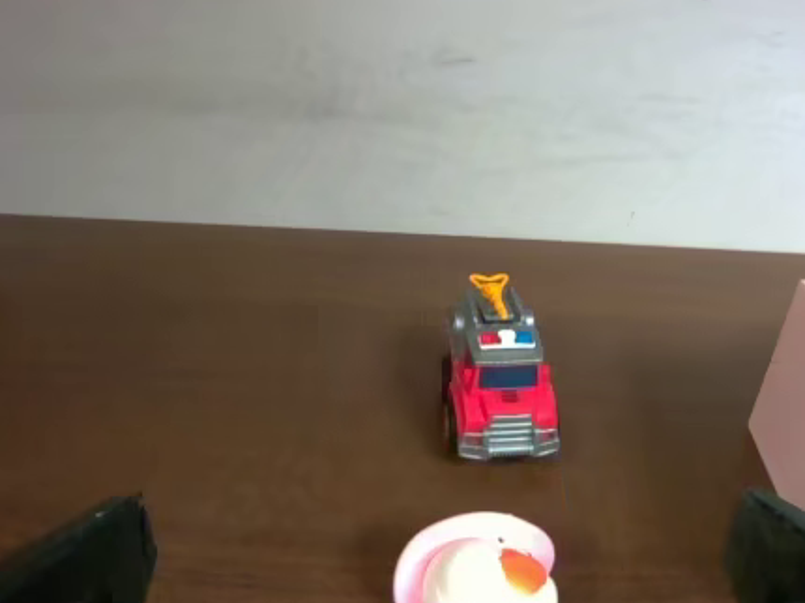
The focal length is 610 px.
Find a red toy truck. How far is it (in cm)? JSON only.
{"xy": [502, 412], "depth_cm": 33.4}
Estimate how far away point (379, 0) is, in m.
0.528
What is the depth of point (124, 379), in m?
0.407
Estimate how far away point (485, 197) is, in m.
0.608
